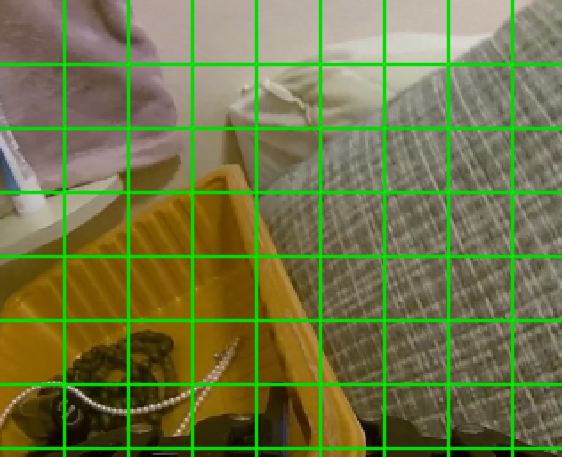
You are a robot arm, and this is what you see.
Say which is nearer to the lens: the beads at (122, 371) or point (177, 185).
the beads at (122, 371)
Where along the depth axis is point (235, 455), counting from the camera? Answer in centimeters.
8.4 cm
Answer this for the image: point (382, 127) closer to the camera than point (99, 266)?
yes
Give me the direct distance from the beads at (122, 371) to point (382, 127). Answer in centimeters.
21.0 cm
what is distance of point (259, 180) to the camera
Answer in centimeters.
43.0 cm
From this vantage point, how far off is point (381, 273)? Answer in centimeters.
23.0 cm
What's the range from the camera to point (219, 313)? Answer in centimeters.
28.3 cm
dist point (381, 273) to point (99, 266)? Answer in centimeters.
19.4 cm
